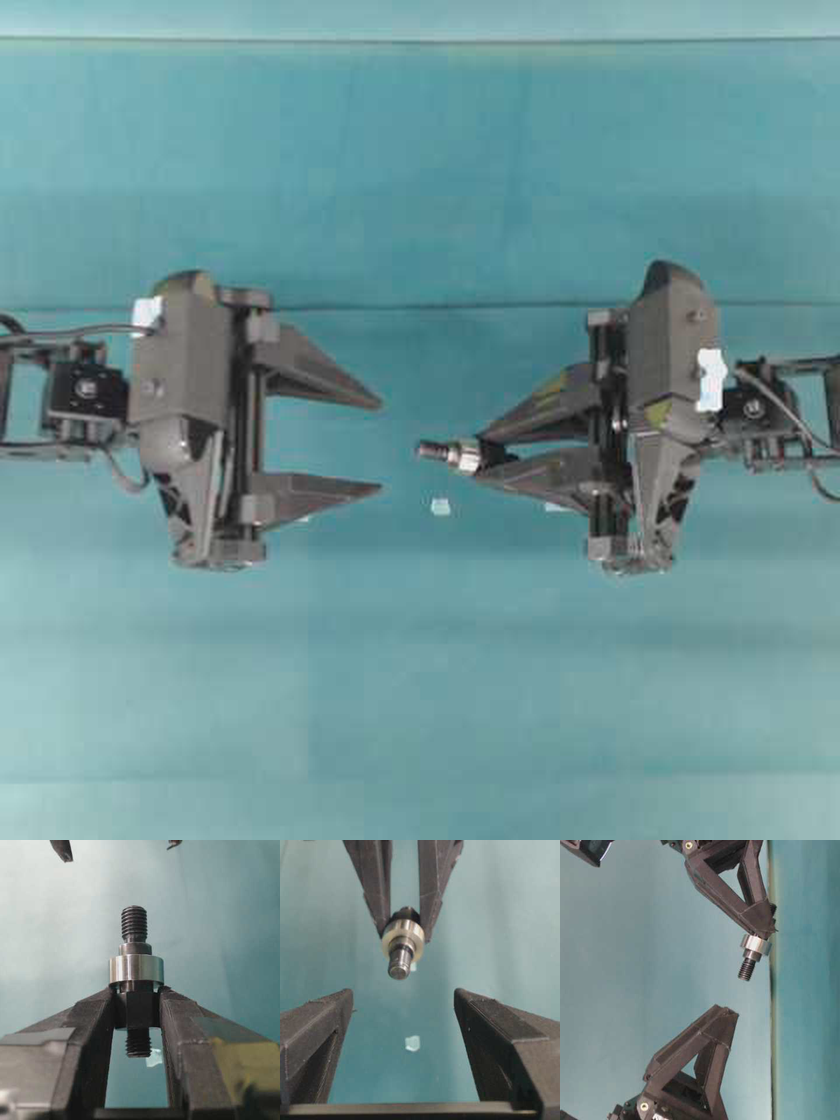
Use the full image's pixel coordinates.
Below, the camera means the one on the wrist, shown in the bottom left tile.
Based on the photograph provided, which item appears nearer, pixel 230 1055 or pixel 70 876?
pixel 230 1055

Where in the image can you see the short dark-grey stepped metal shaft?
(134, 945)

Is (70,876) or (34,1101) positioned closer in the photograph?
(34,1101)

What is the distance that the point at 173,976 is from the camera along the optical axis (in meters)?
0.312

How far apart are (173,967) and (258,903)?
0.330ft

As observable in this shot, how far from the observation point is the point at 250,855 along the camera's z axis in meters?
0.373

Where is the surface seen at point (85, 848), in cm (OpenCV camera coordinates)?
(-5.8, -14.1, 41.0)

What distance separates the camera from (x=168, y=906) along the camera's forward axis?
0.352 meters

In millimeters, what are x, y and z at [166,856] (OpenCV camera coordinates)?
(27, -126, 387)

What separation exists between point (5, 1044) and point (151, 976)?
0.283 ft

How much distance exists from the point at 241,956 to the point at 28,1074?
0.877ft

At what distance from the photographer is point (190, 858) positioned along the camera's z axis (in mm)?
381

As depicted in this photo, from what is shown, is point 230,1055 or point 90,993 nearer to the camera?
point 230,1055

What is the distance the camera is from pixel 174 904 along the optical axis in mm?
353

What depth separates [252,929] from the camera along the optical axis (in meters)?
0.327

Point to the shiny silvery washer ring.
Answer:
[136,969]

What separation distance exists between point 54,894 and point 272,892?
0.208 meters

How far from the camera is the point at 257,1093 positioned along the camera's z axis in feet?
0.217

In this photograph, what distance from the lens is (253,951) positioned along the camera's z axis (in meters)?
0.314
